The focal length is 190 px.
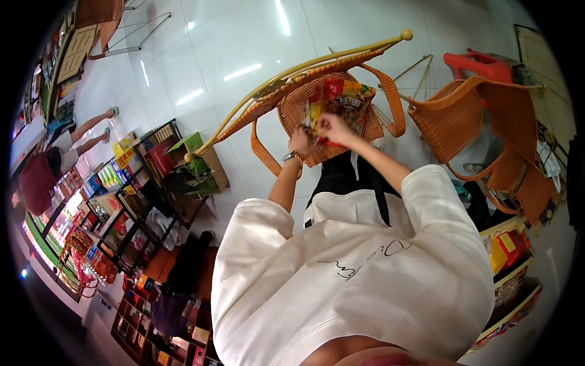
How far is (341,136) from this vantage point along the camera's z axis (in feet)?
1.502

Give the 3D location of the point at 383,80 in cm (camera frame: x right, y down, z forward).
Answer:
(25.9, -30.9, 45.6)

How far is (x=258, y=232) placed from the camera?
320 mm

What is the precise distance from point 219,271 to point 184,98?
1526 millimetres

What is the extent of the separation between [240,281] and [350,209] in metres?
0.392

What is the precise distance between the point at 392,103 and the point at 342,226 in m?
0.416

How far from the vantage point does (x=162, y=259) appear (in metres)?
2.037

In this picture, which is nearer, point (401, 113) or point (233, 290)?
point (233, 290)

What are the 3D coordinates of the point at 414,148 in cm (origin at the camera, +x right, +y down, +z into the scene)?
(90.2, -27.3, 120.6)

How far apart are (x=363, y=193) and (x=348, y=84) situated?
0.429 m

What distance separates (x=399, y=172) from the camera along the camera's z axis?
40.4cm

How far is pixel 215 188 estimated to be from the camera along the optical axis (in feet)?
4.586

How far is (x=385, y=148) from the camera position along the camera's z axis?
1.222m

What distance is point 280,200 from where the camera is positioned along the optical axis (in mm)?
419

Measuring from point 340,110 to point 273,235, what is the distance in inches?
22.30

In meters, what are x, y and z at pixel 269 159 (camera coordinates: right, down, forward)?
(-0.101, -0.088, 0.676)

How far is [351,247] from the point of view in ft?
0.992

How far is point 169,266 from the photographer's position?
200.8 centimetres

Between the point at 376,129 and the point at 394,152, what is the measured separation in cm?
59.1
